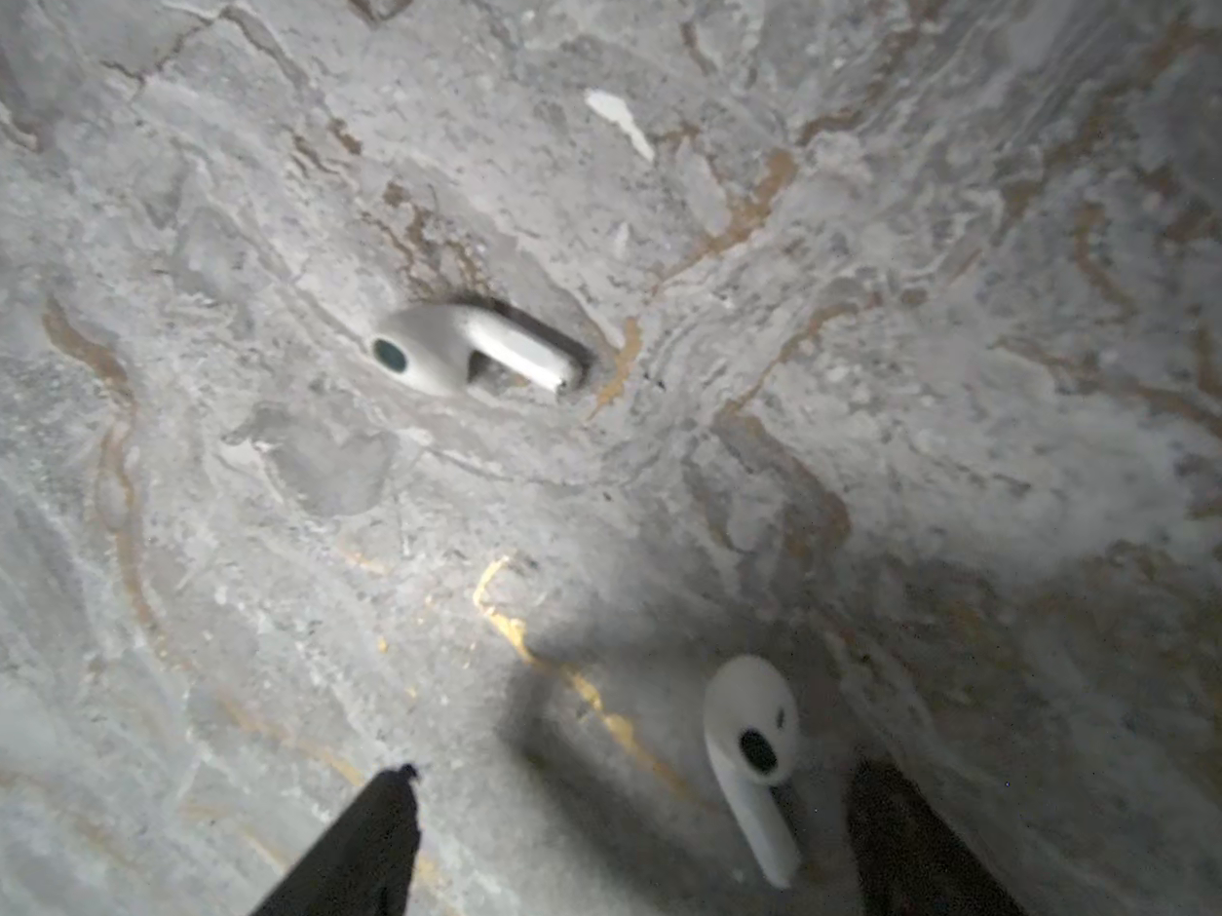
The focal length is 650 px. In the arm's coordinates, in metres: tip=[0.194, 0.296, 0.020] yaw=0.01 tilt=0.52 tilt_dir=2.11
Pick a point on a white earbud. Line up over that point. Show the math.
White earbud: pixel (749, 756)
Spot straight below the gripper: (649, 764)
Gap right in the image ≈ 0.016 m
Gap up in the image ≈ 0.003 m
Image right, in the arm's axes = (cos(yaw), sin(yaw)) = (cos(0.01), sin(0.01)) = (1.000, 0.010)
Image up, in the arm's axes = (-sin(yaw), cos(yaw)) = (-0.010, 1.000)
Move = gap right × image right + gap up × image up = 0.016 × (1.000, 0.010) + 0.003 × (-0.010, 1.000) = (0.016, 0.003) m
Goal = tip + move = (0.194, 0.296) + (0.016, 0.003) = (0.210, 0.299) m
Length of the move = √(0.016² + 0.003²) = 0.016 m
Lined up already (within 0.02 m)? 0.016 < 0.02, so yes
